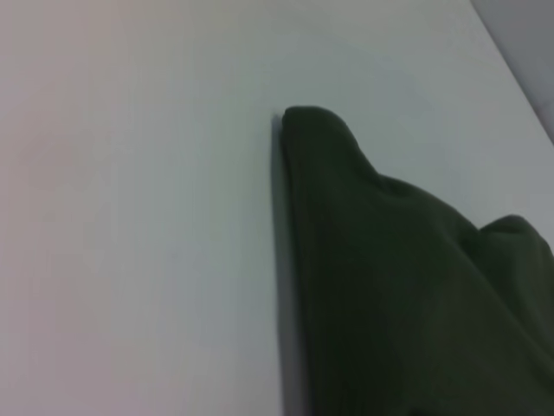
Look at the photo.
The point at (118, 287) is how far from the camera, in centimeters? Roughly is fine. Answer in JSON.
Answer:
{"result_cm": 17}
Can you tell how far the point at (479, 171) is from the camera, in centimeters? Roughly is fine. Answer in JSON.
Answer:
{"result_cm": 52}
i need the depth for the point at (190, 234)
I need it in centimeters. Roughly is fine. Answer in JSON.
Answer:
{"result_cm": 21}
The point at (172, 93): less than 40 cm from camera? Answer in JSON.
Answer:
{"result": true}
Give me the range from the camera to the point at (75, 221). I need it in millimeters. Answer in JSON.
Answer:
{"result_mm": 175}
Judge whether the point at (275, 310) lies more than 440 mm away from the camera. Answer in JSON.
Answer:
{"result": false}
